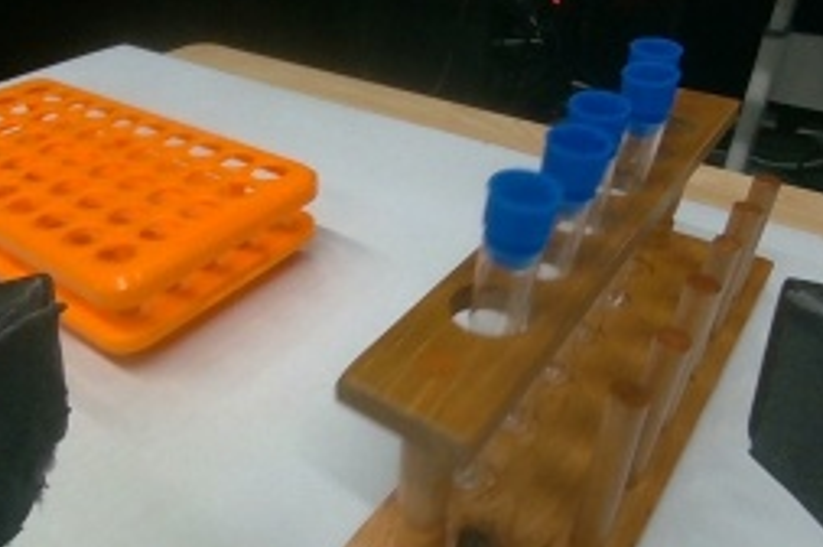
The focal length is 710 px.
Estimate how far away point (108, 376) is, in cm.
29.3
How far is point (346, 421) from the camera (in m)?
0.267
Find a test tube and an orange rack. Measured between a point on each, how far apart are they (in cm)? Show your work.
Test tube: pixel (525, 190), depth: about 15.9 cm
Orange rack: pixel (60, 183), depth: about 33.5 cm
Difference in the image plane: about 17.4 cm
Depth difference = 33.5 - 15.9 = 17.6 cm
Distance = sqrt(difference in the image plane^2 + depth difference^2) = sqrt(17.4^2 + 17.6^2) = 24.7 cm
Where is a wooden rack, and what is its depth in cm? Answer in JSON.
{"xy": [544, 418], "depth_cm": 24.6}
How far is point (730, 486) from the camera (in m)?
0.236
